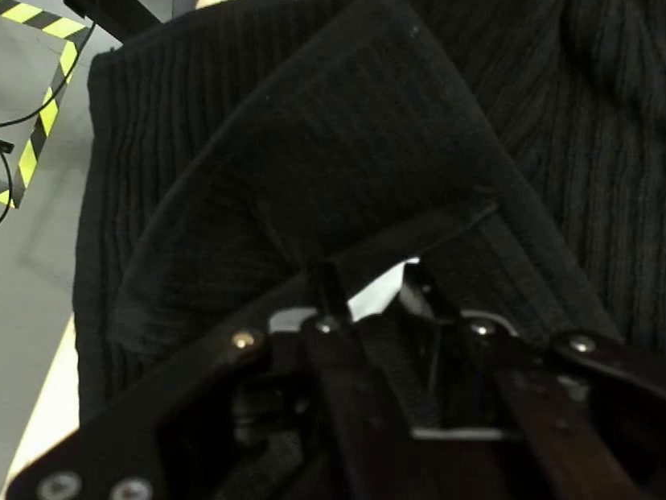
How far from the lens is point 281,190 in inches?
8.57

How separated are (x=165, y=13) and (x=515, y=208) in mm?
1319

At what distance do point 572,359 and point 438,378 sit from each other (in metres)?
0.030

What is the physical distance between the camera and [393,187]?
0.214 meters

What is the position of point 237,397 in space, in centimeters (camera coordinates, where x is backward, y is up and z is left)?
(-11.3, -2.8, 1.8)

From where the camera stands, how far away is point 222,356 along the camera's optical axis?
113mm

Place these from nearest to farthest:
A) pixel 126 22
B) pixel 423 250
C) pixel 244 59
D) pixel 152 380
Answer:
pixel 152 380, pixel 423 250, pixel 244 59, pixel 126 22

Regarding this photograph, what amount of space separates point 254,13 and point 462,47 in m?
0.086

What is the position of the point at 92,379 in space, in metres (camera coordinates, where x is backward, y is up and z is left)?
(-0.243, -0.056, 0.103)

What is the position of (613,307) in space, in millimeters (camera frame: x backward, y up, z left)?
(-203, -18, -90)

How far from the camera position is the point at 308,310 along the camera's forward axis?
6.10 inches

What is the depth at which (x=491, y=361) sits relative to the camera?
115 mm

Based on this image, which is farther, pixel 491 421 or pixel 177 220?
pixel 177 220

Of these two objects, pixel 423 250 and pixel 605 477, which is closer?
pixel 605 477

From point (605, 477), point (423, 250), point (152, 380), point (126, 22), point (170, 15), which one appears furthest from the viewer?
point (170, 15)

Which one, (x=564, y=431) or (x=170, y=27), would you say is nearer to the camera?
(x=564, y=431)

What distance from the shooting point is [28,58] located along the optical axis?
4.572ft

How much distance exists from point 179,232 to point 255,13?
0.099 meters

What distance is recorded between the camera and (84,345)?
24.5cm

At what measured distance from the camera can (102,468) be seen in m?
0.082

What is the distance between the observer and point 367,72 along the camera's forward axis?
201 mm

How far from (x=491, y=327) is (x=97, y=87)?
213 mm

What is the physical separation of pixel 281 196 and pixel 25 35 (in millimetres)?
1485
